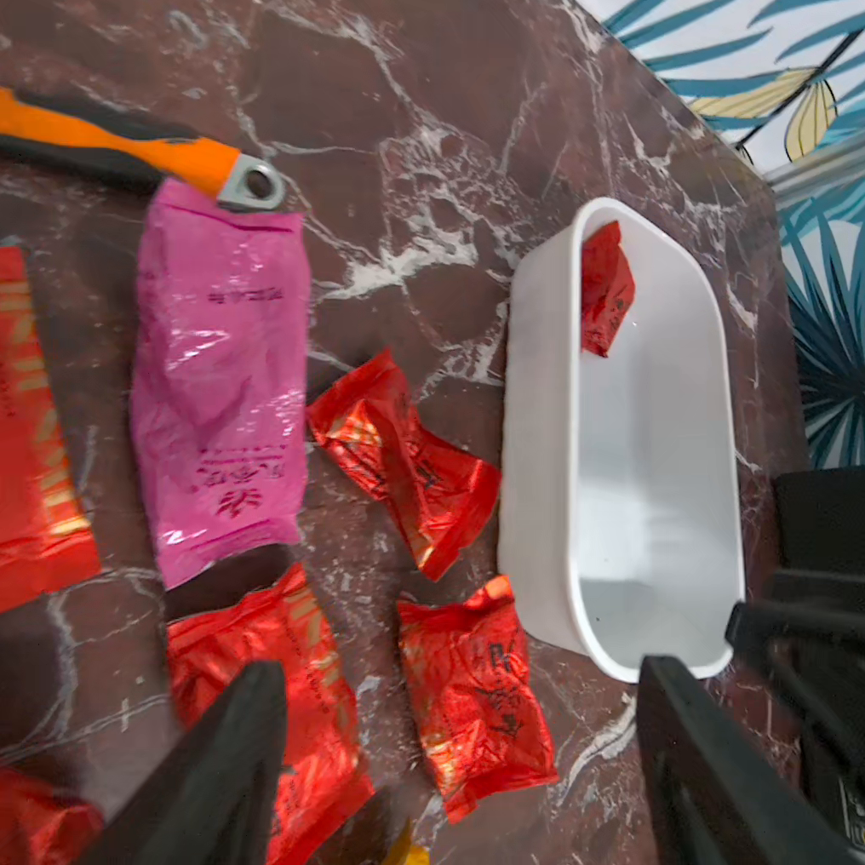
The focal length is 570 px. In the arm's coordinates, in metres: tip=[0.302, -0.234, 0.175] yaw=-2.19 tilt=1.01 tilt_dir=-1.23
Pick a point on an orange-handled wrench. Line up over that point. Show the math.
Orange-handled wrench: at (69, 131)
Going straight down, the gripper lands at: (162, 606)
Offset right in the image ≈ -0.057 m
Offset up in the image ≈ 0.154 m
Image right, in the arm's axes = (cos(yaw), sin(yaw)) = (cos(-2.19), sin(-2.19)) = (-0.580, -0.814)
Image up, in the arm's axes = (-sin(yaw), cos(yaw)) = (0.814, -0.580)
Move = offset right × image right + offset up × image up = -0.057 × (-0.580, -0.814) + 0.154 × (0.814, -0.580) = (0.158, -0.043) m
New position = tip + move = (0.302, -0.234) + (0.158, -0.043) = (0.460, -0.277) m
Length of the move = √(0.158² + (-0.043)²) = 0.164 m
Already lined up (within 0.02 m)? 0.164 ≥ 0.02, so no
